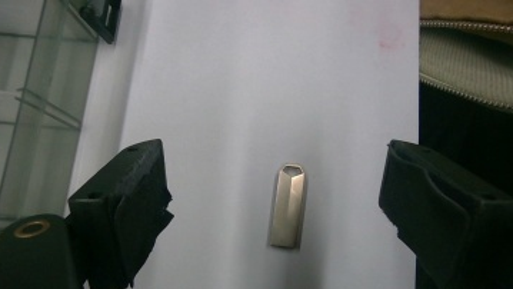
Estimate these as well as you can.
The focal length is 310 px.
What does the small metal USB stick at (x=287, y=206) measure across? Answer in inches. 0.6
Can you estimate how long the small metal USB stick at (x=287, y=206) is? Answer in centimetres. 3.8
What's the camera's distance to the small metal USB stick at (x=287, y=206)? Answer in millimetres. 144
